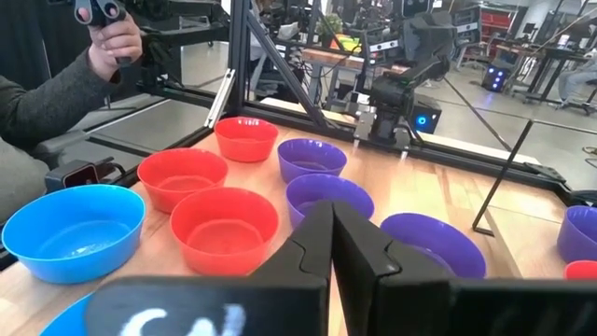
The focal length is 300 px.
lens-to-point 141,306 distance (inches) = 1.4
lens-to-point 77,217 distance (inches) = 16.1
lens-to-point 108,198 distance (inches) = 16.4
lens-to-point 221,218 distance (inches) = 18.6
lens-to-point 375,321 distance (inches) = 2.5
